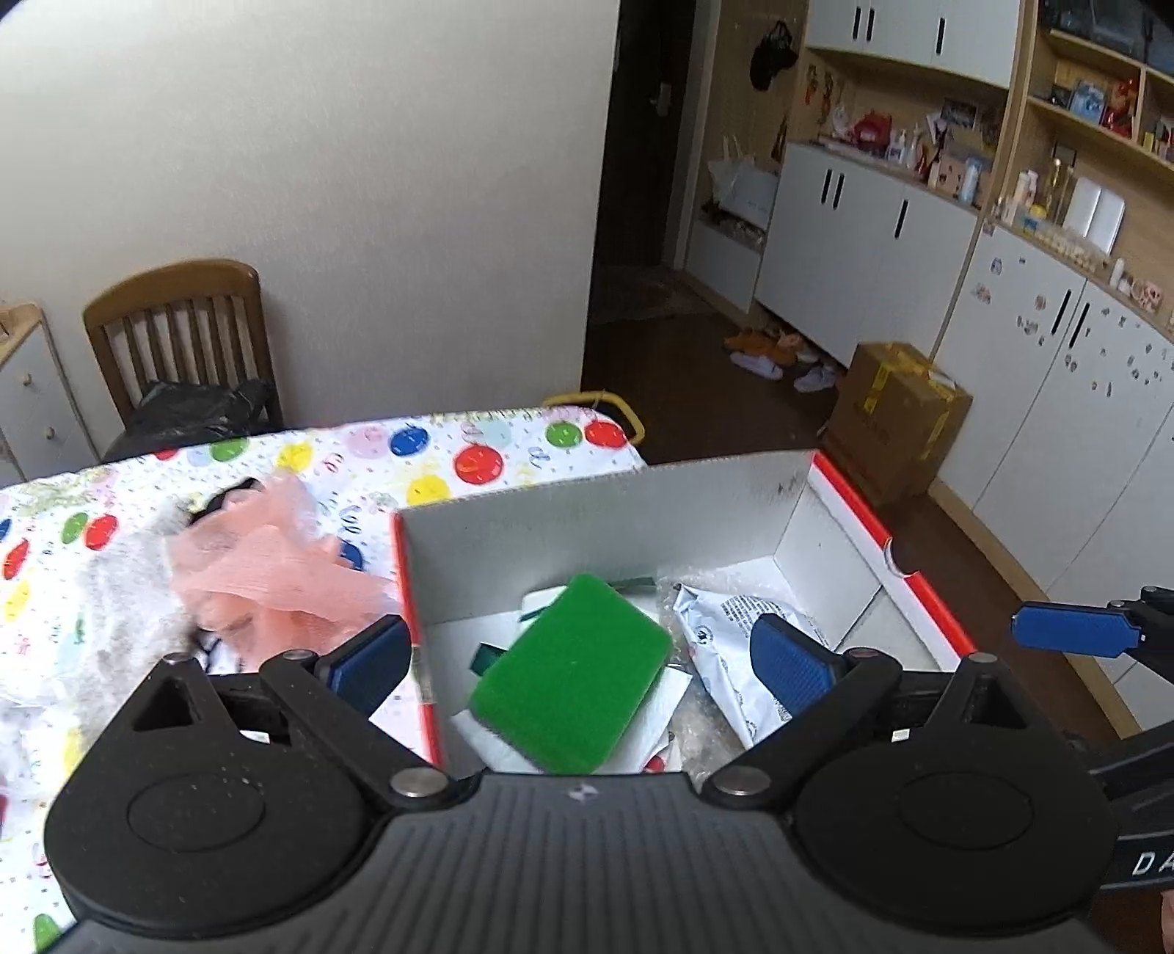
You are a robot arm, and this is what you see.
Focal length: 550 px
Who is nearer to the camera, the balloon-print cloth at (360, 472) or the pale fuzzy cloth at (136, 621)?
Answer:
the pale fuzzy cloth
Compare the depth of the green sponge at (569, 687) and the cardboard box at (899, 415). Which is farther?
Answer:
the cardboard box
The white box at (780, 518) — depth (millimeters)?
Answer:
390 mm
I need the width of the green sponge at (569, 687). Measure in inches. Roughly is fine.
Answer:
3 in
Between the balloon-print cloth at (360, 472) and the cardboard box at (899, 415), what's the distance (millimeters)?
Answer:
1550 mm
